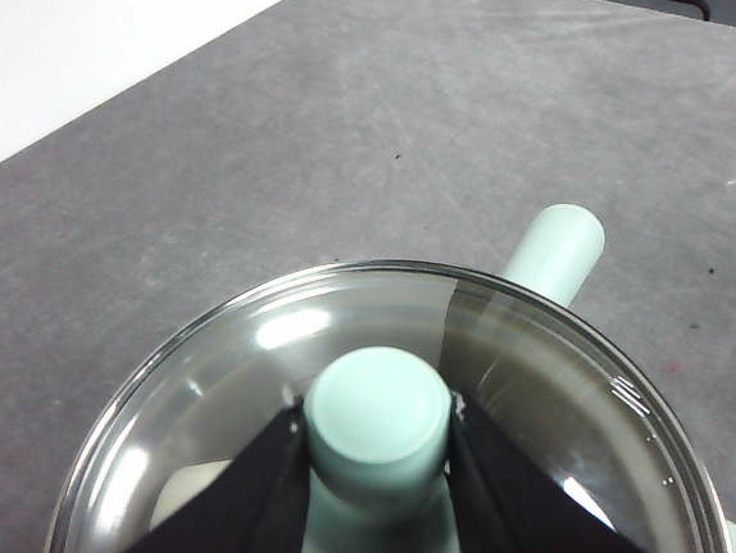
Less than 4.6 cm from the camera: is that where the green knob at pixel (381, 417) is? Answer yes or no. no
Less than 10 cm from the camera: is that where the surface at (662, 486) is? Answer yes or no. no
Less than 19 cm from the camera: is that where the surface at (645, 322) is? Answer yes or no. no
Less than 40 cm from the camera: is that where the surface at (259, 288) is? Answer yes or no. yes
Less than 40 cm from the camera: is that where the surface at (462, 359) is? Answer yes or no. yes
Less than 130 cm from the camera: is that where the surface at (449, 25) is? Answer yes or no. yes
